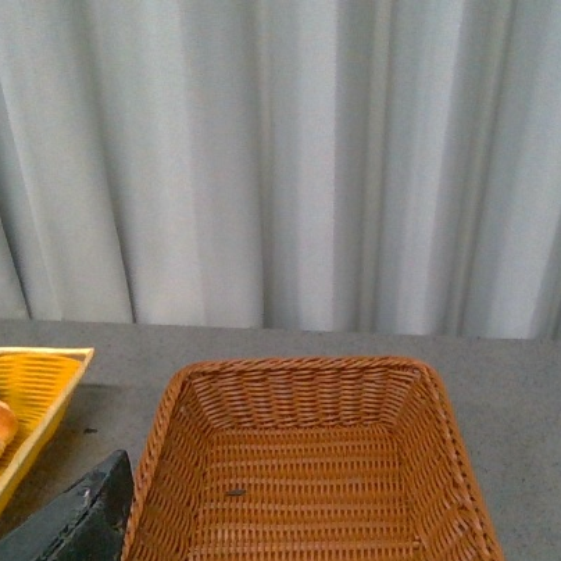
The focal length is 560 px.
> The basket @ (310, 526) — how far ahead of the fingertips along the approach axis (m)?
0.214 m
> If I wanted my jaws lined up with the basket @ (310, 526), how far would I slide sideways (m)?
left by 0.004 m
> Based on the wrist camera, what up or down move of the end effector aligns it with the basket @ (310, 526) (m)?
down by 0.261 m
